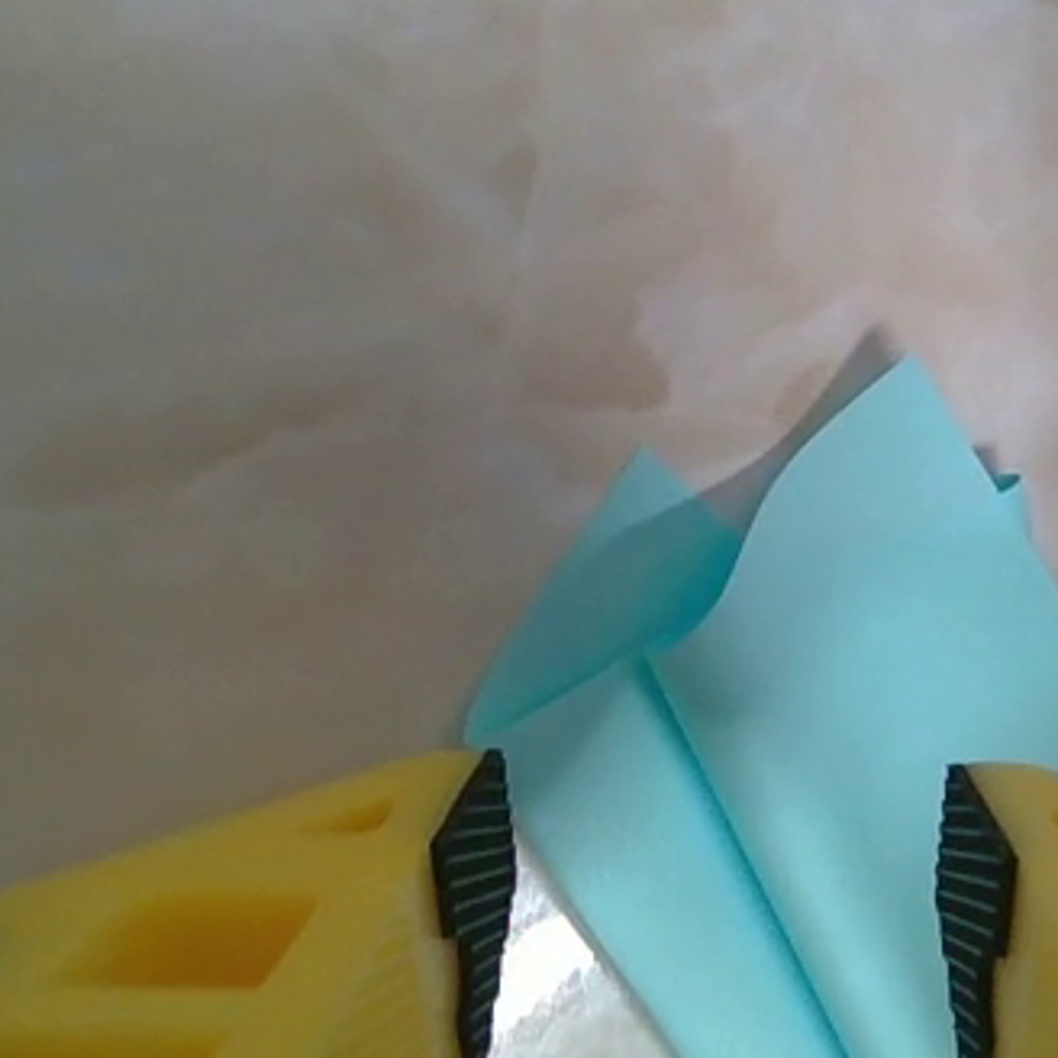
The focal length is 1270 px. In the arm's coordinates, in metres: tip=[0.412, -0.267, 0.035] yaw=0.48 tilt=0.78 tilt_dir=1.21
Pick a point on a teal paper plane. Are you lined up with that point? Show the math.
Teal paper plane: pixel (840, 666)
Going straight down, the gripper lands at: (607, 765)
Offset right in the image ≈ 0.024 m
Offset up in the image ≈ 0.005 m
Image right, in the arm's axes = (cos(yaw), sin(yaw)) = (cos(0.48), sin(0.48)) = (0.887, 0.462)
Image up, in the arm's axes = (-sin(yaw), cos(yaw)) = (-0.462, 0.887)
Move = offset right × image right + offset up × image up = 0.024 × (0.887, 0.462) + 0.005 × (-0.462, 0.887) = (0.019, 0.016) m
New position = tip + move = (0.412, -0.267) + (0.019, 0.016) = (0.431, -0.251) m
Length of the move = √(0.019² + 0.016²) = 0.025 m
Lined up (within 0.02 m)? 0.025 ≥ 0.02, so no
